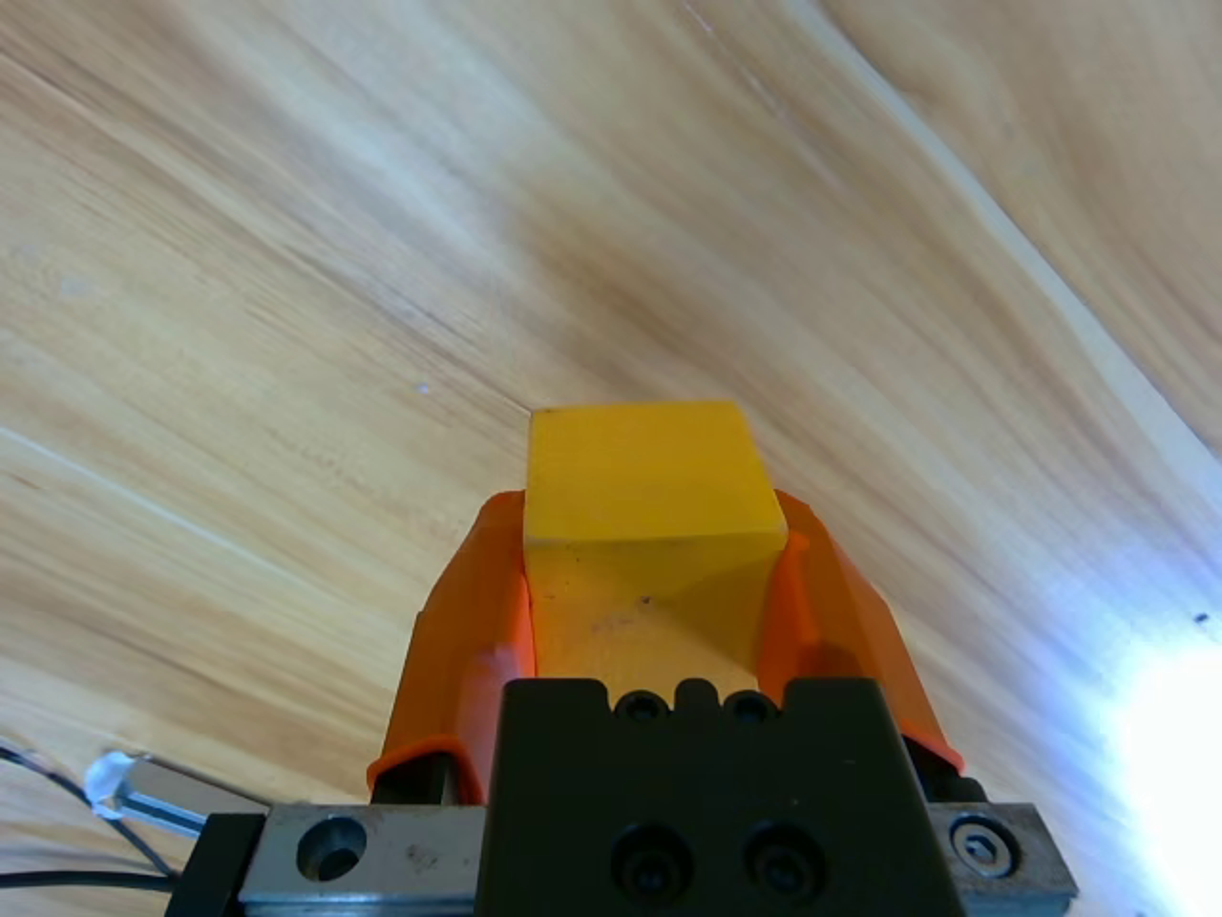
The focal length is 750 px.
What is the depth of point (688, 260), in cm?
19.5
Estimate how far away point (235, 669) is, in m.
0.27
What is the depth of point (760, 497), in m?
0.12
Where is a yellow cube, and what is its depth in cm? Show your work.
Position in the image: (655, 520)
Endpoints: (525, 555), (781, 546)
Span in the image = sqrt((781 - 525)^2 + (555 - 546)^2) = 256 px
Actual span: about 4.1 cm
Distance from the camera = focal length * actual span / span in the image = 750 * 4.1 / 256 = 12.0 cm
